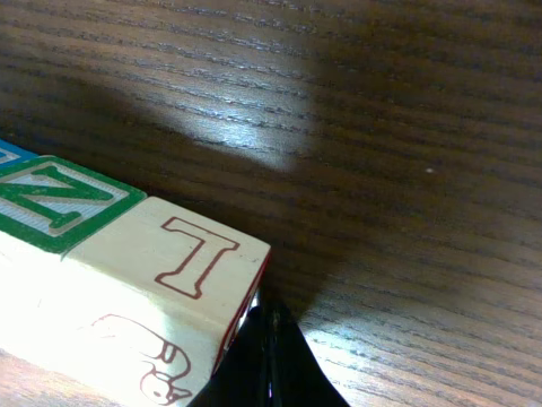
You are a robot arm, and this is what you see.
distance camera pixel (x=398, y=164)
Its depth is about 2.9 inches.
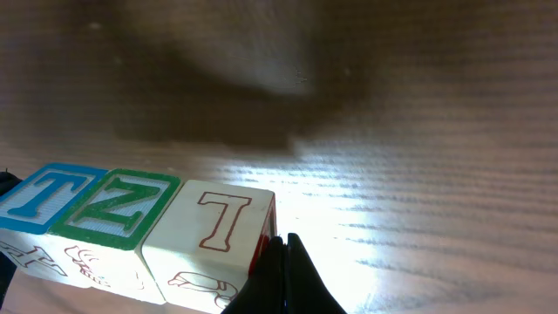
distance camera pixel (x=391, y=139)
Its depth is about 4.7 inches.
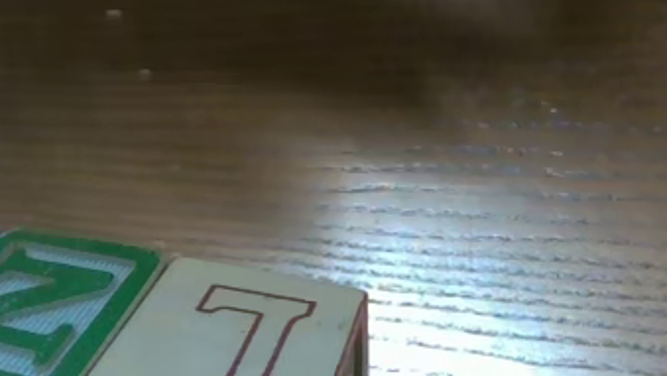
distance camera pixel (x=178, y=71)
Its depth is about 6.8 inches.
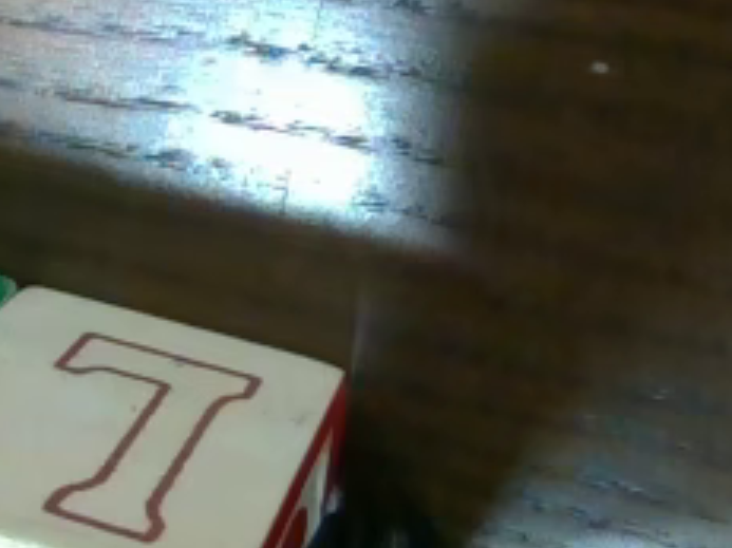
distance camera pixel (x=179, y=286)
Its depth is about 3.5 inches.
